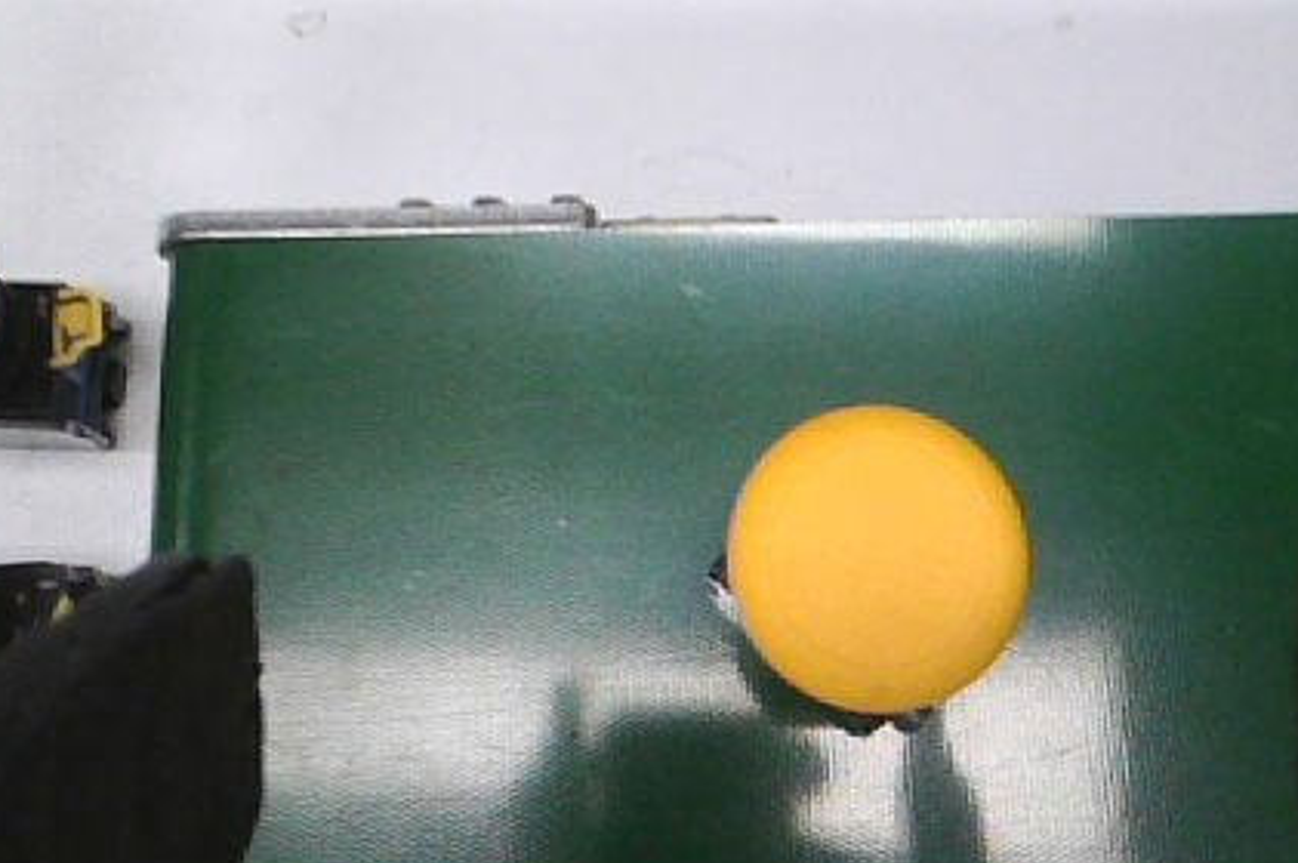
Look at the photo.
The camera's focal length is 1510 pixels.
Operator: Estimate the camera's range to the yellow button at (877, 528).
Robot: 0.162 meters.
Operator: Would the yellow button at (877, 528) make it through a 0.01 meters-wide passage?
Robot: No.
